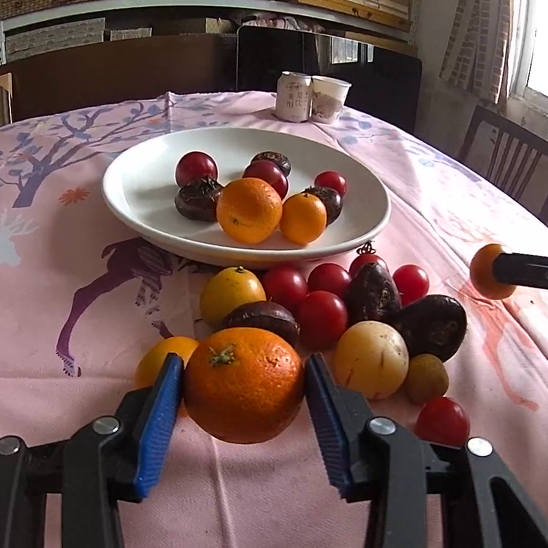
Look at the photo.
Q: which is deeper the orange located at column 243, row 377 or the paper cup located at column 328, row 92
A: The paper cup.
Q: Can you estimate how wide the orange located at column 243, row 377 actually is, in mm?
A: ~40 millimeters.
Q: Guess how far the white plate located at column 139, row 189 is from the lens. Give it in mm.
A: ~294 millimeters.
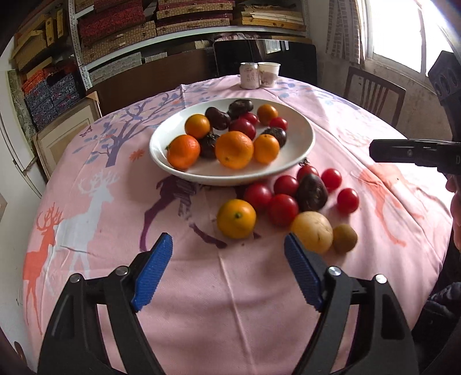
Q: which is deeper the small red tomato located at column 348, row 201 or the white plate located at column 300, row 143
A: The white plate.
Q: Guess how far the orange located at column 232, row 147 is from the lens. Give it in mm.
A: ~197 millimeters.
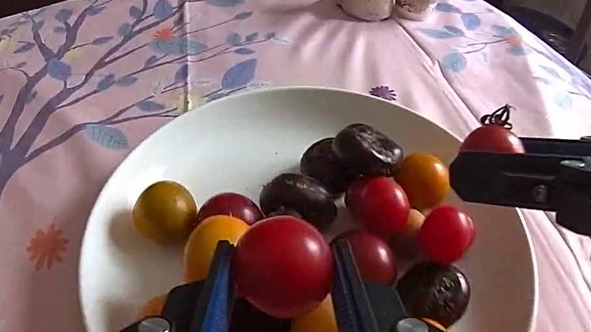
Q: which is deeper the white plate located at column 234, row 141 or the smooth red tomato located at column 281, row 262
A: The white plate.
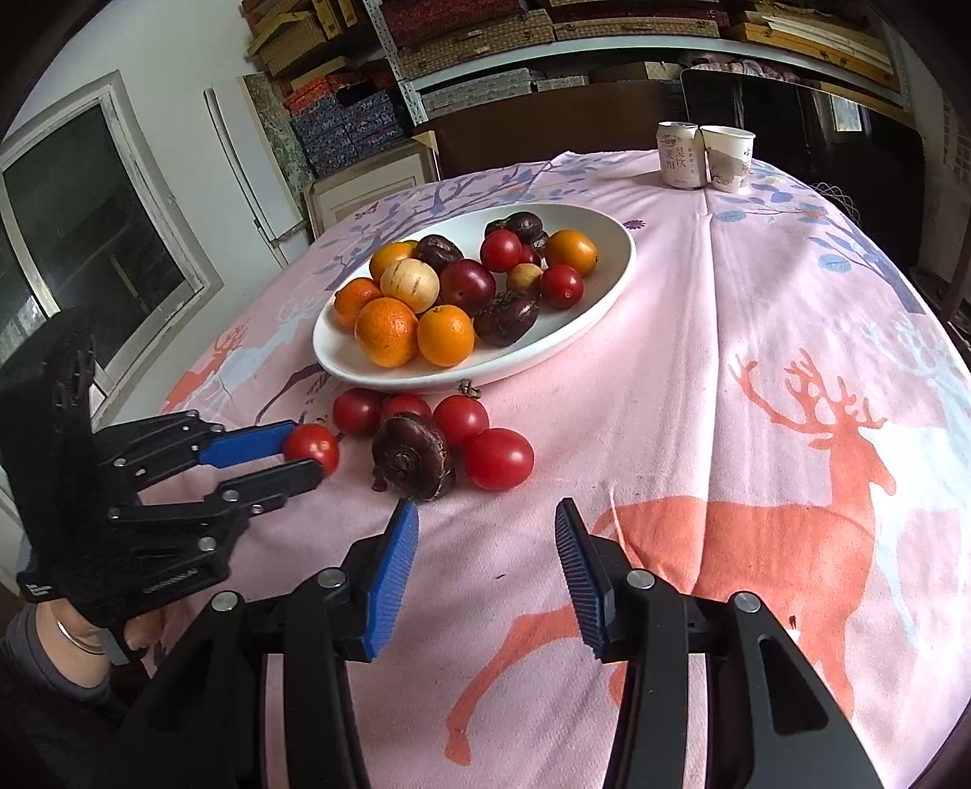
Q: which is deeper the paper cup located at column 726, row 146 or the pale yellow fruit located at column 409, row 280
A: The paper cup.
